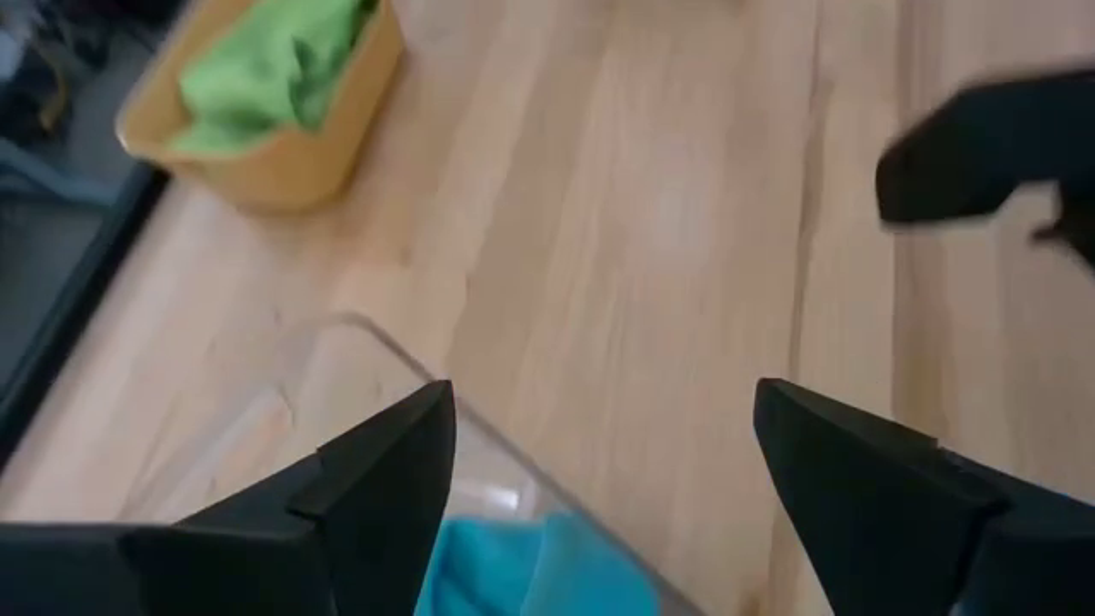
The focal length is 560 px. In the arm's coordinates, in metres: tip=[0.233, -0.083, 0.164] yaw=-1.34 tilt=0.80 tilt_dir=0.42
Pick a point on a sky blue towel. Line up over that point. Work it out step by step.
Sky blue towel: pixel (510, 570)
Going straight down, the gripper lands at: (646, 508)
Error right in the image ≈ -0.053 m
Error up in the image ≈ -0.029 m
Image right, in the arm's axes = (cos(yaw), sin(yaw)) = (cos(-1.34), sin(-1.34)) = (0.229, -0.973)
Image up, in the arm's axes = (-sin(yaw), cos(yaw)) = (0.973, 0.229)
Move = error right × image right + error up × image up = -0.053 × (0.229, -0.973) + (-0.029) × (0.973, 0.229) = (-0.040, 0.045) m
Target = tip + move = (0.233, -0.083) + (-0.040, 0.045) = (0.193, -0.038) m
Length of the move = √((-0.040)² + 0.045²) = 0.060 m
Lined up already (within 0.02 m)? 0.060 ≥ 0.02, so no
